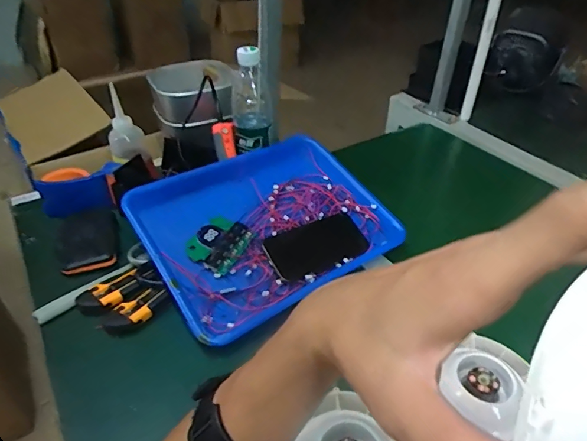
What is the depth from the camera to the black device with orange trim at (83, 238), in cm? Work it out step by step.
Edge pixels: (87, 210), (87, 271)
Real size parallel to the image plane ~ 8.6 cm
Size in the image = 271 - 210 = 61 px
Focal length ~ 440 px
Depth = focal length * real size / size in the image = 440 * 8.6 / 61 = 62.0 cm
